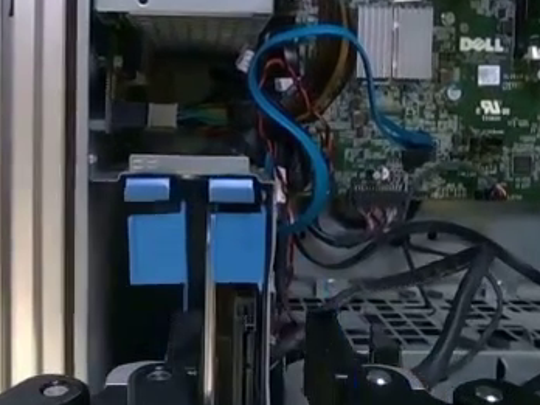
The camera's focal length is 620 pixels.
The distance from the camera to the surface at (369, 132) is 369mm.
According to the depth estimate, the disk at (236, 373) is 242mm from the camera.
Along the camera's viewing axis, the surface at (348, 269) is 391mm out.
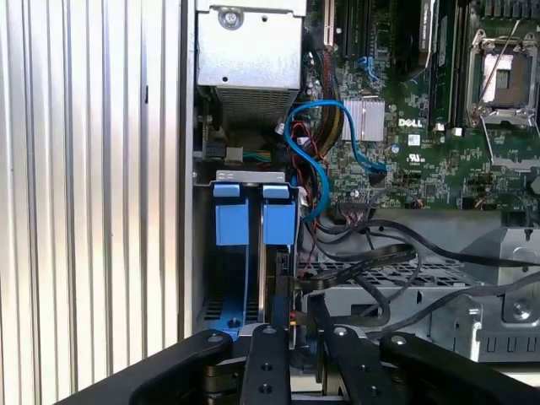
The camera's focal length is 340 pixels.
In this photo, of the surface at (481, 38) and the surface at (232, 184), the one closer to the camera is the surface at (232, 184).
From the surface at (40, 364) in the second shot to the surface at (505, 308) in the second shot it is 475mm.
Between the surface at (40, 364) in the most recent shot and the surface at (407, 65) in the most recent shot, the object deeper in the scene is the surface at (40, 364) in the most recent shot.
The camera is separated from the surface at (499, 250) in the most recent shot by 289mm.
